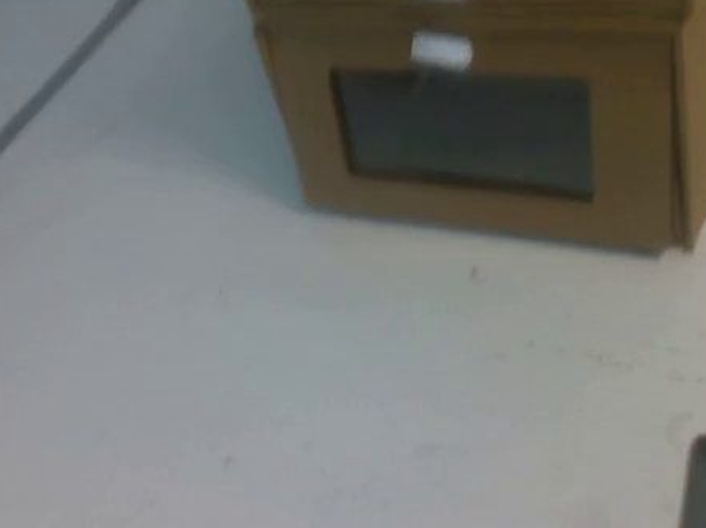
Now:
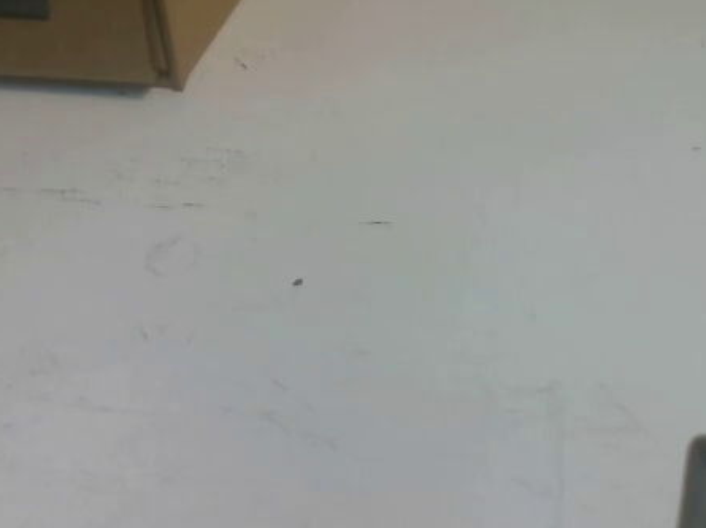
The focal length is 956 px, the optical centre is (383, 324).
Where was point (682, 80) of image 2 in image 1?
out of view
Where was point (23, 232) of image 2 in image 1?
[573, 390]
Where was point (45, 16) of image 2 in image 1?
[591, 199]
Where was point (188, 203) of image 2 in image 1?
[700, 376]
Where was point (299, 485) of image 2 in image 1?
out of view
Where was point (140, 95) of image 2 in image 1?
[657, 256]
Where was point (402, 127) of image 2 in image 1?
out of view
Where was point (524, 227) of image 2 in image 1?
out of view
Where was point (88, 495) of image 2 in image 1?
out of view
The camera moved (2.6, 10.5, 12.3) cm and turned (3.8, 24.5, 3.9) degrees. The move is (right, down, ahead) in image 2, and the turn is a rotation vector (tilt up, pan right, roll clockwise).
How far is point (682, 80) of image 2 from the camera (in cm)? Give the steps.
Same point in image 1: out of view, so can't triangulate
Depth ≈ 45.5 cm
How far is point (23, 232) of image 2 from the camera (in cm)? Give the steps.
Same point in image 1: (573, 390)
Lens distortion: small
Corrected for the turn = (573, 390) rotated by (-3.8, -24.5, -3.9) degrees = (164, 457)
Parallax in y = 457 − 232 = 225 px
Pixels from centre = 457 − 324 = 133 px
Depth = (focal length × move down − pixels from centre × move ahead) / parallax = (956 × 10.5 − 133 × 12.3) / 225 = (10038 − 1635.9) / 225 = 8402.1 / 225 = 37.3 cm
